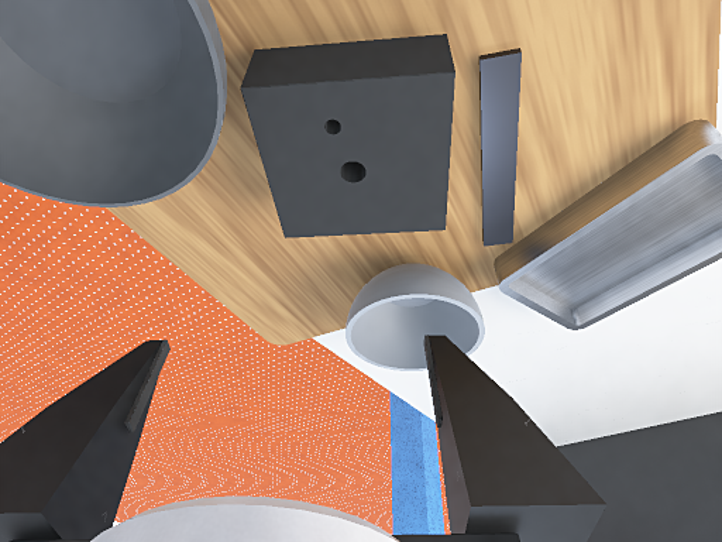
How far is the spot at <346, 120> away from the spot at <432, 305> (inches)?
8.5

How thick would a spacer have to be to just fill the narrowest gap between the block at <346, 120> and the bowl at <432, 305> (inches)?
1.9

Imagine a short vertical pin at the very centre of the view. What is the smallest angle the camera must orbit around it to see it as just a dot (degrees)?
49

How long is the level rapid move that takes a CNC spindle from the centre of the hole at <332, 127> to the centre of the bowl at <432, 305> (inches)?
7.3

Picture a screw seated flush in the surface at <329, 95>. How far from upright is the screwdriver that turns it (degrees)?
0

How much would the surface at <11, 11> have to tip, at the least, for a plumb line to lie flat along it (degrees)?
90

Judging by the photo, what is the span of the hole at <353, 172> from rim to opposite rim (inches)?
0.6

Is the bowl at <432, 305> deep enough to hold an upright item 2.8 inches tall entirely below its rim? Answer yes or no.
no

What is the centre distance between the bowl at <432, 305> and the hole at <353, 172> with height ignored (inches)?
6.1

